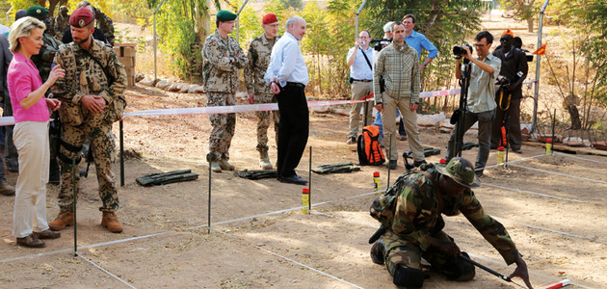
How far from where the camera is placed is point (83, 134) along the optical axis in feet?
18.2

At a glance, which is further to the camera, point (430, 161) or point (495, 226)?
point (430, 161)

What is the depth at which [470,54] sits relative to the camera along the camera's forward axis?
26.3 ft

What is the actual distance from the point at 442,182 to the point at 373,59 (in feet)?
17.6

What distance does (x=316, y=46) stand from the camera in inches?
660

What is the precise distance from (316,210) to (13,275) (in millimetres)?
3265

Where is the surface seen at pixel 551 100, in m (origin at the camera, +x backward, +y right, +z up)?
(-15.62, 6.26, 1.11)

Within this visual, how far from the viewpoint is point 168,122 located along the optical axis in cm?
1218

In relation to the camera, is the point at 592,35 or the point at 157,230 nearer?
the point at 157,230

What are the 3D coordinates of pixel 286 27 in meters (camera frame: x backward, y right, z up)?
(-7.78, -0.21, 1.47)

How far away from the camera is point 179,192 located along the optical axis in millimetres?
7340

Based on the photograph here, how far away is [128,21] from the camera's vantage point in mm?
48844

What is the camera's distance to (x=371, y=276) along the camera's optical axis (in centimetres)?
486

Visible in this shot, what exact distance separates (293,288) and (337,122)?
9.18 meters

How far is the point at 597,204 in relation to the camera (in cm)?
737

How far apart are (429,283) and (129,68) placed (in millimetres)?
13115

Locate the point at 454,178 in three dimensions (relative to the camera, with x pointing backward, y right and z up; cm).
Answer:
(-449, 109, -25)

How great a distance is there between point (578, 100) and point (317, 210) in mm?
9421

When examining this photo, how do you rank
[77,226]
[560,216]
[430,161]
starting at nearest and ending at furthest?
[77,226], [560,216], [430,161]

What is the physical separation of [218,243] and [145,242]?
643mm

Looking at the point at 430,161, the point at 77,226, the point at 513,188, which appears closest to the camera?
the point at 77,226

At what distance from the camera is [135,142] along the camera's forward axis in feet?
33.6
